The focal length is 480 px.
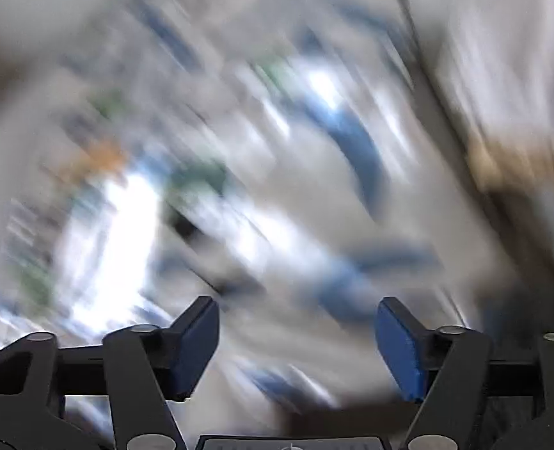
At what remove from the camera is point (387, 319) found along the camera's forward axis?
116 millimetres

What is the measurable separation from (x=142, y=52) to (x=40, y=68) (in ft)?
1.04

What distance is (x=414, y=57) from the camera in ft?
1.24

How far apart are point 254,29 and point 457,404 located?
0.49 m

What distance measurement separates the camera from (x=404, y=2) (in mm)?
408

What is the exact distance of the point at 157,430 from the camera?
63 mm

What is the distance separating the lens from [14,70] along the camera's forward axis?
788mm

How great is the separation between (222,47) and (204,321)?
1.489ft

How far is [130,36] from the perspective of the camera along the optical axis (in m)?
0.63

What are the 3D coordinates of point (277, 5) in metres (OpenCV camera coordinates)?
(-0.001, -0.244, 0.494)

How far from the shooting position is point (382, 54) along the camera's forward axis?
394 mm

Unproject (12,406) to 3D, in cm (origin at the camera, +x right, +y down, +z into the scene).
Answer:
(-4.2, 2.9, 6.4)

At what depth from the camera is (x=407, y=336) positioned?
10.0 cm

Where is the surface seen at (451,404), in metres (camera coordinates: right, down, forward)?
(0.027, 0.029, 0.068)

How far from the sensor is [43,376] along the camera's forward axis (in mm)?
75
